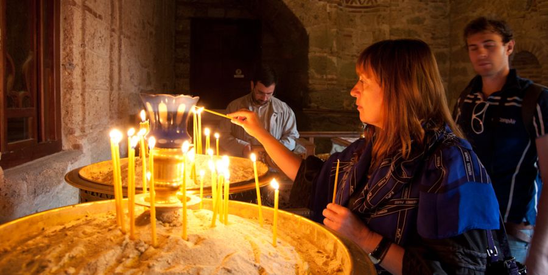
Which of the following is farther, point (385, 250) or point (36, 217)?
point (385, 250)

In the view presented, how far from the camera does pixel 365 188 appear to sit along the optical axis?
4.78ft

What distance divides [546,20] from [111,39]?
16.7 feet

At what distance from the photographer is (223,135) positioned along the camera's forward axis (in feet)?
13.4

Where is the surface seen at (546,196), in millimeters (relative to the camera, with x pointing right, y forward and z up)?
(1245, 1856, -267)

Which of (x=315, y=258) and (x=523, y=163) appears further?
(x=523, y=163)

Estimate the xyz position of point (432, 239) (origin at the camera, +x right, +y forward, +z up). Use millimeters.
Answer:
(480, 1229, -309)

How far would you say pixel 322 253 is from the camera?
103 cm

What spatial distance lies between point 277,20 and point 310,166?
6455 millimetres

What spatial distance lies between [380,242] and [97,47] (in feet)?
8.69

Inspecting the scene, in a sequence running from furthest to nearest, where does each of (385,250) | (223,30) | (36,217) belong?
(223,30), (385,250), (36,217)

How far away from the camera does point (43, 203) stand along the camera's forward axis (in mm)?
2137

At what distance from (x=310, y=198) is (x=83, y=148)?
1718mm

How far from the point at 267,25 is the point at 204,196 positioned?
782cm

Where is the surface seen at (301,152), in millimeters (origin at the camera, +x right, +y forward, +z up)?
(273, 4008, -150)

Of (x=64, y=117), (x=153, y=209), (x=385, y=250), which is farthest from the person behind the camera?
(x=64, y=117)

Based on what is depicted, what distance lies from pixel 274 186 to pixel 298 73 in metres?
7.08

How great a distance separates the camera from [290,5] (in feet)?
23.1

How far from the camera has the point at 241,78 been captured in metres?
9.22

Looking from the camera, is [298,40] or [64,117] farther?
[298,40]

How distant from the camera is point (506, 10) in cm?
566

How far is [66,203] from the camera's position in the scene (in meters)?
2.51

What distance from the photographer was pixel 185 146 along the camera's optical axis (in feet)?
3.14
